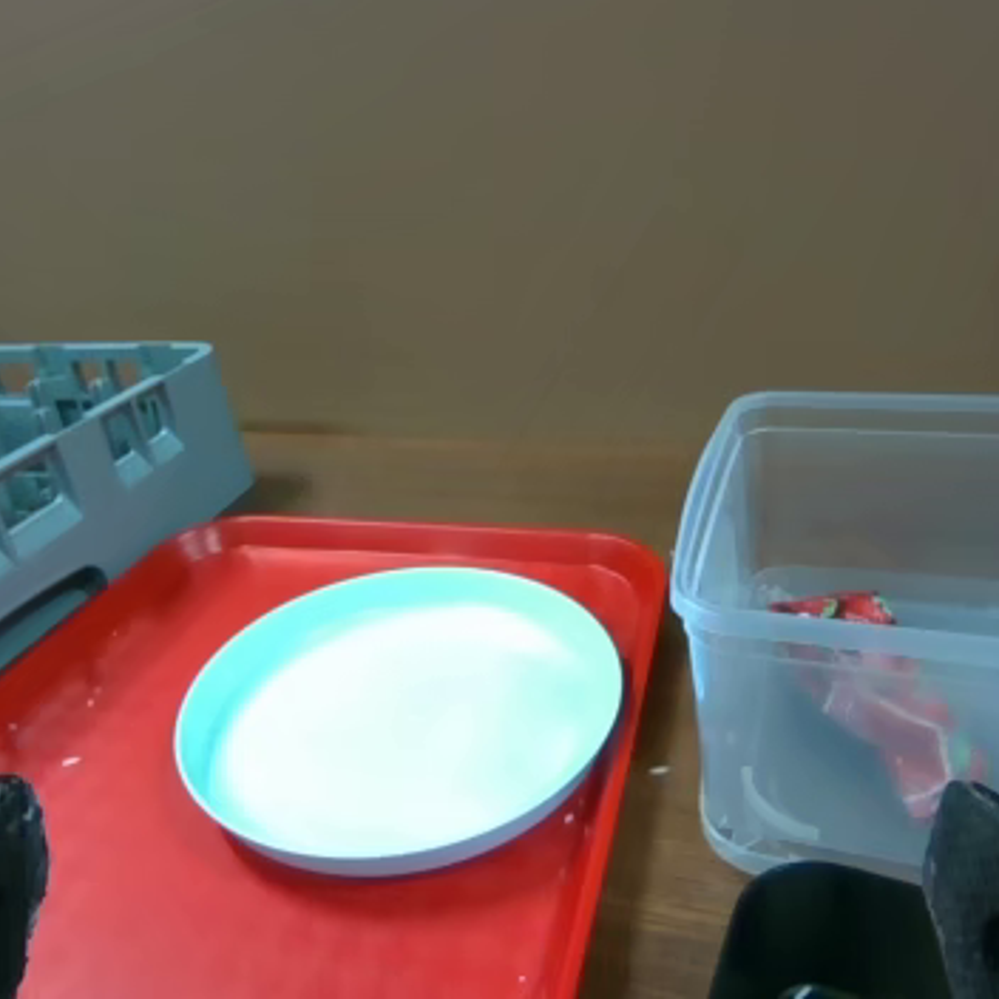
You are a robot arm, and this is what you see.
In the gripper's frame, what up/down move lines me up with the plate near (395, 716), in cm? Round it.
18 down
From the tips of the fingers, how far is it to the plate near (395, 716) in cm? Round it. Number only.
31
